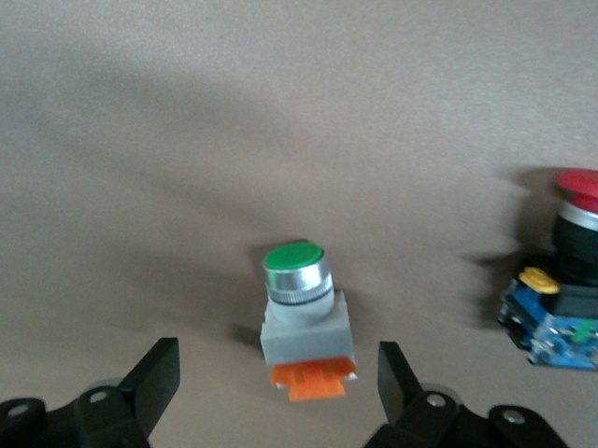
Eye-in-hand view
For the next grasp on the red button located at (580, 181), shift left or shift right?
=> right
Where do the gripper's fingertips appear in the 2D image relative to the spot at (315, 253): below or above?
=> below
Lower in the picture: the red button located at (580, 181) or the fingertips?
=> the fingertips
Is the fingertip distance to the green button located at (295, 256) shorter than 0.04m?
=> no
